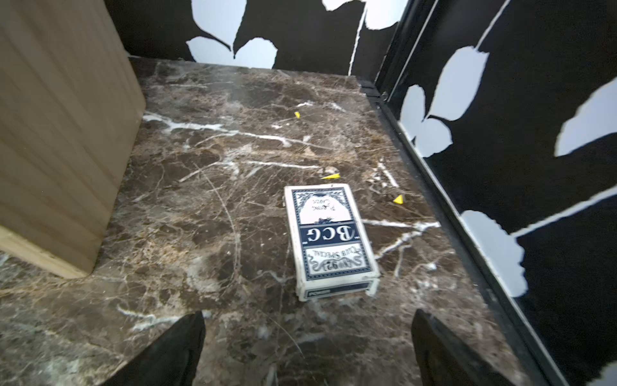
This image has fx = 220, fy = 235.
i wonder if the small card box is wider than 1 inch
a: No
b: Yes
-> b
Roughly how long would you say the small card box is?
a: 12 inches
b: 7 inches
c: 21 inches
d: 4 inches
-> d
